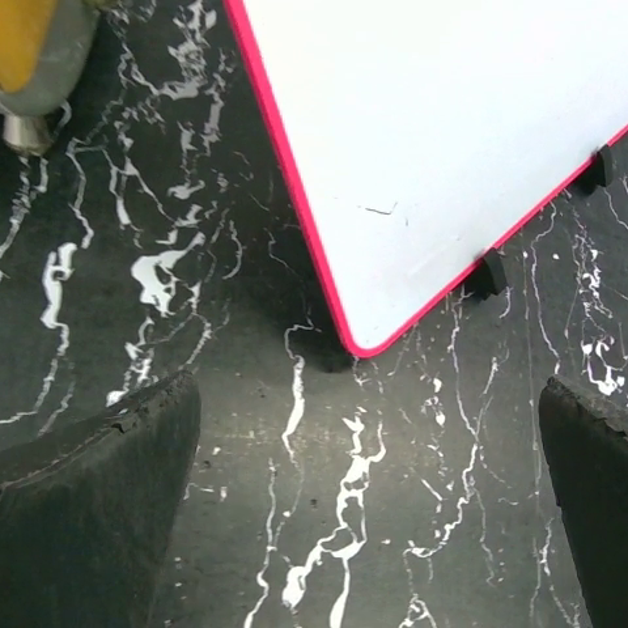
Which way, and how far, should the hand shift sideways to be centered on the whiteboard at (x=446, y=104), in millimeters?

Approximately 39 mm to the right.

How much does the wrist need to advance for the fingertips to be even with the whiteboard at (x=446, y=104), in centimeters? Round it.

About 20 cm, forward only.

